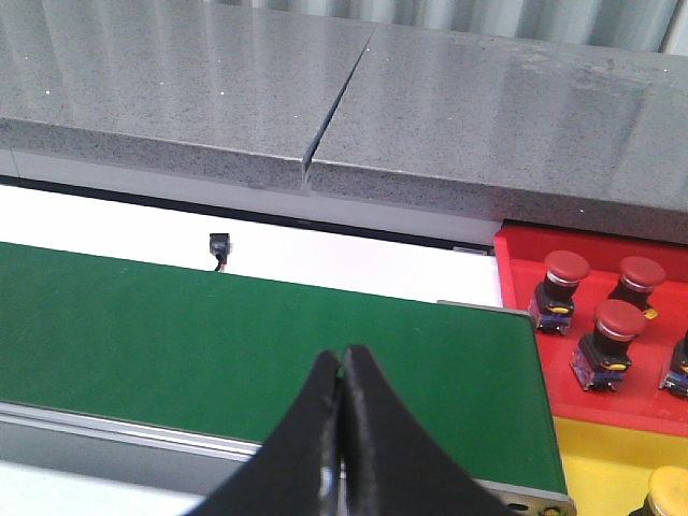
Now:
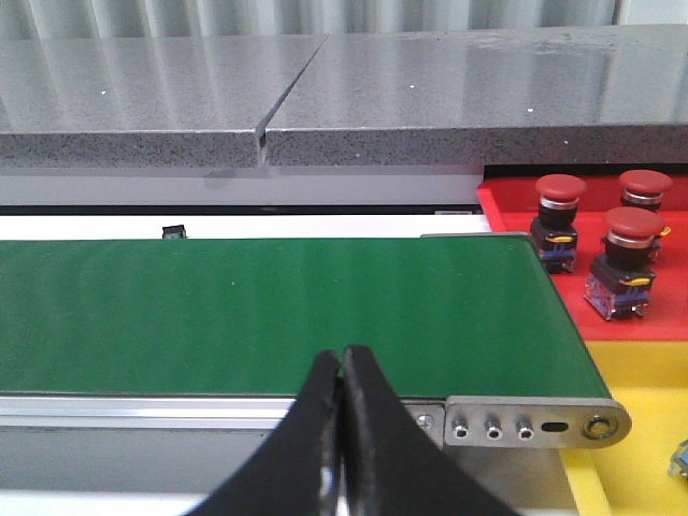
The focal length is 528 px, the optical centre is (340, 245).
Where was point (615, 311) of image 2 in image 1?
[593, 384]
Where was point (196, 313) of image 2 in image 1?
[246, 358]
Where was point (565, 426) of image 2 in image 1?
[526, 507]
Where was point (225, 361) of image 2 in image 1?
[269, 411]
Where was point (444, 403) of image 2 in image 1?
hidden
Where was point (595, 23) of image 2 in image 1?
[644, 44]
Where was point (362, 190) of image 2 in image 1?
[391, 220]
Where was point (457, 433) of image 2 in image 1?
hidden
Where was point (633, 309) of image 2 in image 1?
[609, 384]
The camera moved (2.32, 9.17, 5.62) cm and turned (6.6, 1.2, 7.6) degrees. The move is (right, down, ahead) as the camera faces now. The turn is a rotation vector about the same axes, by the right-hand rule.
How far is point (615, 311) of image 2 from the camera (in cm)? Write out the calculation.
Match in image 1: (593, 384)
Lens distortion: small
With the camera's turn undone = (593, 384) rotated by (-6.6, -1.2, -7.6) degrees = (608, 414)
Shift in y = 414 - 311 = 103 px
Pixels from centre = 414 - 245 = 169 px
Depth = (focal length · move down - pixels from centre · move ahead) / shift = (528 · 9.17 - 169 · 5.62) / 103 = (4841.76 - 949.78) / 103 = 3891.98 / 103 = 37.8 cm
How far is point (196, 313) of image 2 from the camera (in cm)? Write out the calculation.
Match in image 1: (246, 358)
Lens distortion: small
With the camera's turn undone = (246, 358) rotated by (-6.6, -1.2, -7.6) degrees = (252, 437)
Shift in y = 437 - 313 = 124 px
Pixels from centre = 437 - 245 = 192 px
Depth = (focal length · move down - pixels from centre · move ahead) / shift = (528 · 9.17 - 192 · 5.62) / 124 = (4841.76 - 1079.04) / 124 = 3762.72 / 124 = 30.3 cm
